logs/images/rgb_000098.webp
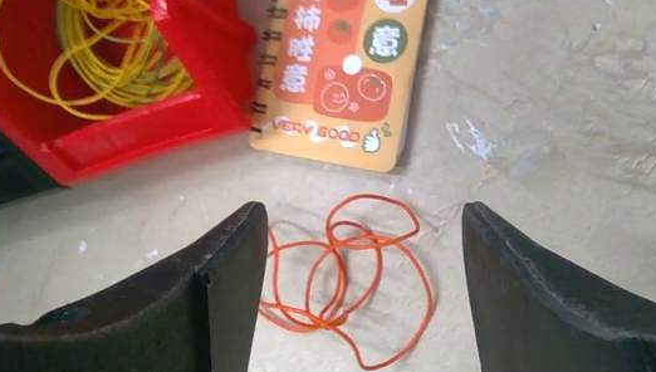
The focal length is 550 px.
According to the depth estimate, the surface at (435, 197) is 9.9 inches from the camera.
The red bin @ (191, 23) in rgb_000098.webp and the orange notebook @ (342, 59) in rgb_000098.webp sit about 2.8 inches from each other.
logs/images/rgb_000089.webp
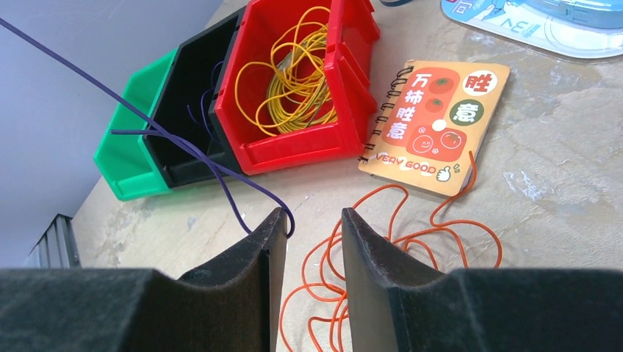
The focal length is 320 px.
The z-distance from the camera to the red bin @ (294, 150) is 10.4 inches.
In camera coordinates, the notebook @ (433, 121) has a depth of 9.1 inches.
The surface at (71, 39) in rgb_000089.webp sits 21.1 inches from the camera.
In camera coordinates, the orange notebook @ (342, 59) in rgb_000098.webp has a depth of 10.4 inches.
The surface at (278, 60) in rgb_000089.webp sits 13.4 inches from the camera.
